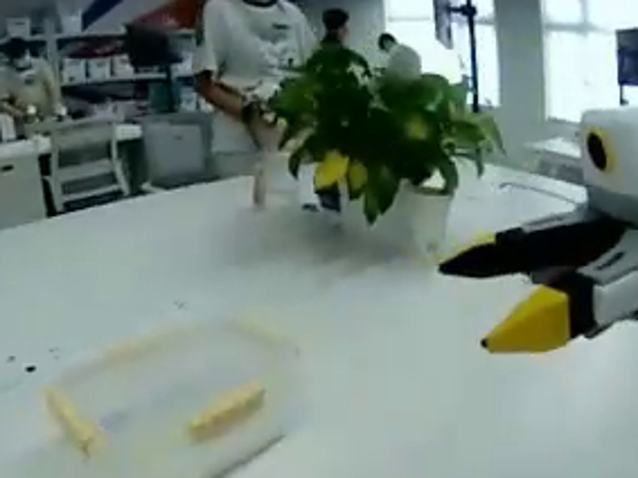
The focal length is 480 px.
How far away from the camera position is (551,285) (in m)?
0.24

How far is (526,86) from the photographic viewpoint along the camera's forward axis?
4.92m

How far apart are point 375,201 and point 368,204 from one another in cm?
1.1

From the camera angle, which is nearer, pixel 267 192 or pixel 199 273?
pixel 199 273

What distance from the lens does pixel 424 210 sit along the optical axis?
73.5 cm

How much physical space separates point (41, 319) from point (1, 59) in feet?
17.93

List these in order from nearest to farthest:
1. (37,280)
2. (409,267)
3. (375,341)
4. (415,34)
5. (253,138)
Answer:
1. (375,341)
2. (37,280)
3. (409,267)
4. (253,138)
5. (415,34)

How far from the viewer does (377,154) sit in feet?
2.30

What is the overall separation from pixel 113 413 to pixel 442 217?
567mm

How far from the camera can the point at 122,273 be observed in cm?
66.3

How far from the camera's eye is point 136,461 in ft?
0.83

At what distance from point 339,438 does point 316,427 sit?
0.02m

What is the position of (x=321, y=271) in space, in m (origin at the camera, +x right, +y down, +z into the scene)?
(0.004, 0.048, 0.710)

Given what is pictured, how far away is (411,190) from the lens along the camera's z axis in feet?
2.41

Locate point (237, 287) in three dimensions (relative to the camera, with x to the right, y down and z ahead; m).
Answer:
(-0.111, 0.066, 0.641)

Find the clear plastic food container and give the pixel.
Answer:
[165,411]

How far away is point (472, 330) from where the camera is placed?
56.0 centimetres

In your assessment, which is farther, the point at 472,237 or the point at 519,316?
the point at 472,237

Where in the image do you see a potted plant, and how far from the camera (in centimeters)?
(377, 138), 69.3 centimeters
